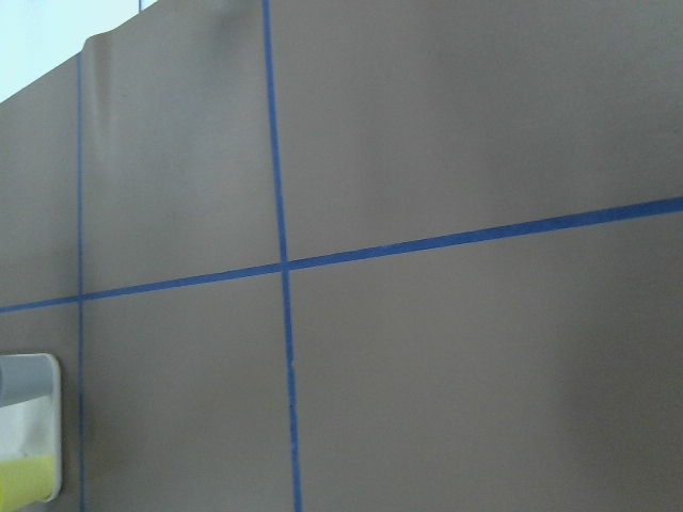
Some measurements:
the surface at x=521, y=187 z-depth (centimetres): 39.9
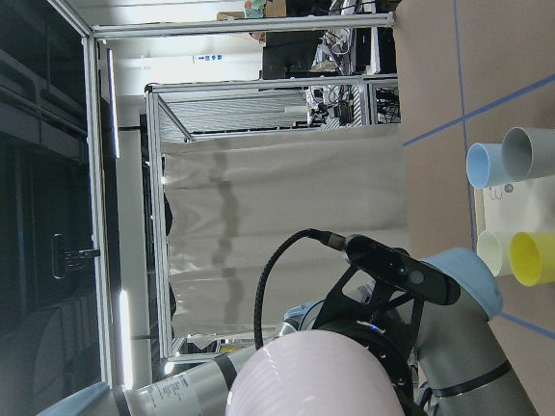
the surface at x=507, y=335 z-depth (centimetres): 84.2
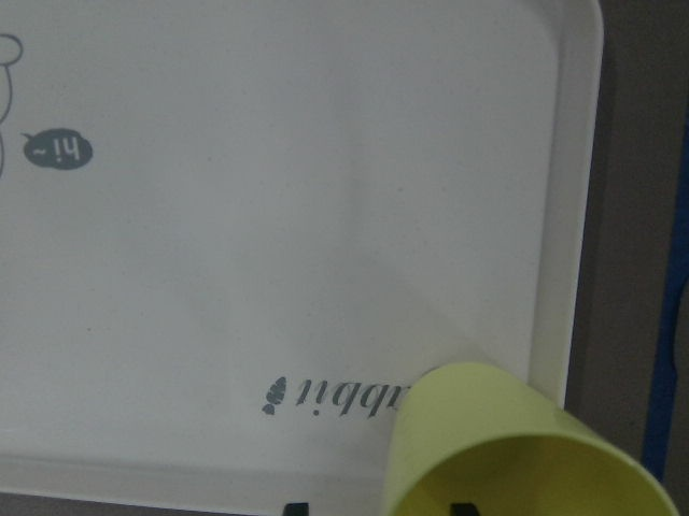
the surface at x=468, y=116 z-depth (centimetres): 19.0
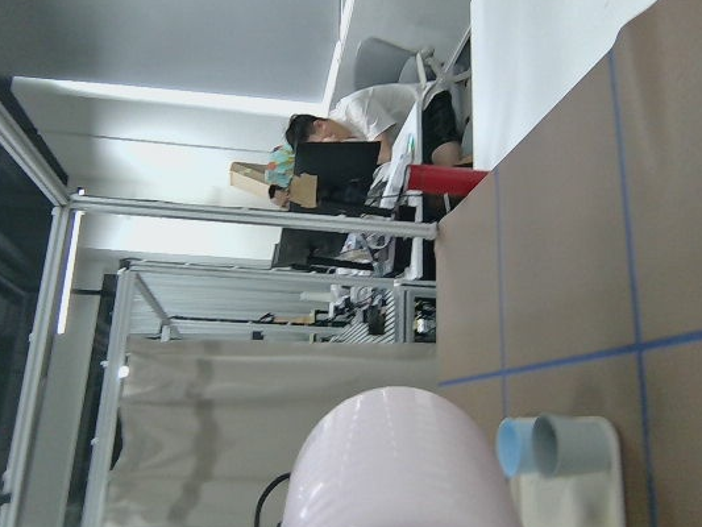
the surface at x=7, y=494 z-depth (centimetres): 126.3
